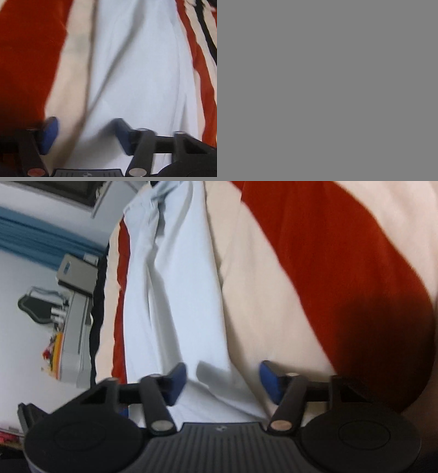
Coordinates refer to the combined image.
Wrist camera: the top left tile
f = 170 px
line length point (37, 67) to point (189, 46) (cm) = 35.5
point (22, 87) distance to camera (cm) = 13.8
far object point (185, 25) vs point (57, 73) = point (185, 25)
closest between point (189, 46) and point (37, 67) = point (37, 67)
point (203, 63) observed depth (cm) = 40.1
